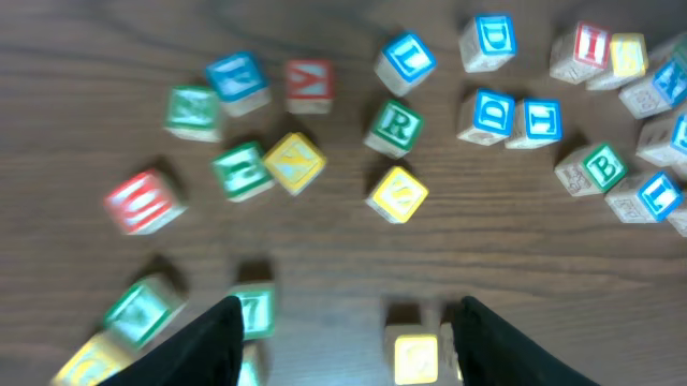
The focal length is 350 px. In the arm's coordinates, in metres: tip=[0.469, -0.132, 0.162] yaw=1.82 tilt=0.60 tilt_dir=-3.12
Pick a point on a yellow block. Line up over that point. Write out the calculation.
Yellow block: pixel (294, 160)
Spot straight below the gripper: (310, 266)
Error right in the picture ≈ -0.014 m
Error up in the picture ≈ 0.073 m
Picture right, in the arm's axes = (cos(yaw), sin(yaw)) = (cos(1.82), sin(1.82)) = (-0.247, 0.969)
Picture up, in the arm's axes = (-sin(yaw), cos(yaw)) = (-0.969, -0.247)
Move = error right × picture right + error up × picture up = -0.014 × (-0.247, 0.969) + 0.073 × (-0.969, -0.247) = (-0.067, -0.032) m
New position = tip + move = (0.469, -0.132) + (-0.067, -0.032) = (0.402, -0.164) m
Distance to move = √((-0.067)² + (-0.032)²) = 0.074 m
Already lined up (within 0.02 m)? 0.074 ≥ 0.02, so no
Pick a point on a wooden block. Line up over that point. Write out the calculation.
Wooden block: pixel (406, 62)
Spot straight below the gripper: (310, 266)
Error right in the picture ≈ 0.065 m
Error up in the picture ≈ 0.149 m
Picture right, in the arm's axes = (cos(yaw), sin(yaw)) = (cos(1.82), sin(1.82)) = (-0.247, 0.969)
Picture up, in the arm's axes = (-sin(yaw), cos(yaw)) = (-0.969, -0.247)
Move = error right × picture right + error up × picture up = 0.065 × (-0.247, 0.969) + 0.149 × (-0.969, -0.247) = (-0.160, 0.026) m
New position = tip + move = (0.469, -0.132) + (-0.160, 0.026) = (0.309, -0.106) m
Distance to move = √((-0.160)² + 0.026²) = 0.162 m
Already lined up (within 0.02 m)? 0.162 ≥ 0.02, so no
